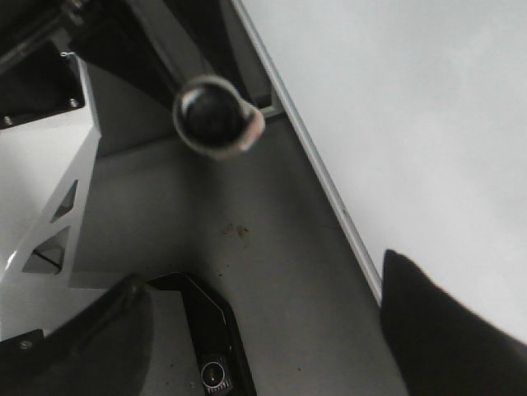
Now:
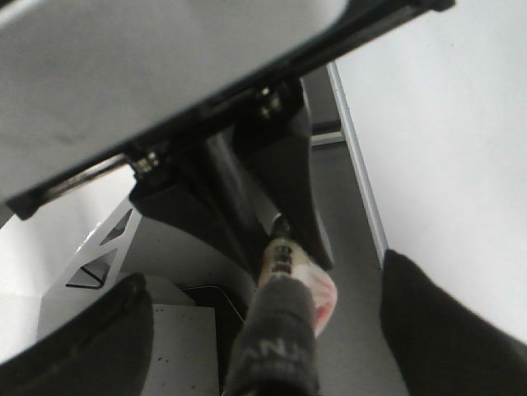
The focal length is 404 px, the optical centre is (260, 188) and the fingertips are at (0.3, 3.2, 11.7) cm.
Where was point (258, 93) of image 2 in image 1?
out of view
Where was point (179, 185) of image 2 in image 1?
[112, 18]
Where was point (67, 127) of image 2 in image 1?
out of view
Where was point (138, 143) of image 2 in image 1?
out of view
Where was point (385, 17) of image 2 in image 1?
out of view
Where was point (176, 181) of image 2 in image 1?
[108, 15]
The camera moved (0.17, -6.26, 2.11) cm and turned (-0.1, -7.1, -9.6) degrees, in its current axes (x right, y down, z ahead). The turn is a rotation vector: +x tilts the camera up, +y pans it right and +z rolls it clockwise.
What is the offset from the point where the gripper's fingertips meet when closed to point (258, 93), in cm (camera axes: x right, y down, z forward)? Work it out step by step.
Same point in image 1: out of view, so can't triangulate
Estimated depth: about 12.1 cm
Right of the camera = (x - centre x) * depth / focal length = (258 - 260) * 12.1 / 404 = -0.1 cm
Down from the camera = (y - centre y) * depth / focal length = (93 - 188) * 12.1 / 404 = -2.8 cm
From the fingertips = (right, down, depth) - fingertips = (-0.1, -2.8, 12.1) - (0.3, 3.2, 11.7) = (-0.4, -6.0, 0.4) cm
Between the fingers? no
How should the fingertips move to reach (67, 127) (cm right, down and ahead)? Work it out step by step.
Same point in image 1: out of view, so can't triangulate
Estimated depth: about 9.7 cm
Right of the camera = (x - centre x) * depth / focal length = (67 - 260) * 9.7 / 404 = -4.6 cm
Down from the camera = (y - centre y) * depth / focal length = (127 - 188) * 9.7 / 404 = -1.5 cm
From the fingertips = (right, down, depth) - fingertips = (-4.6, -1.5, 9.7) - (0.3, 3.2, 11.7) = (-4.9, -4.7, -2.0) cm
Between the fingers? no
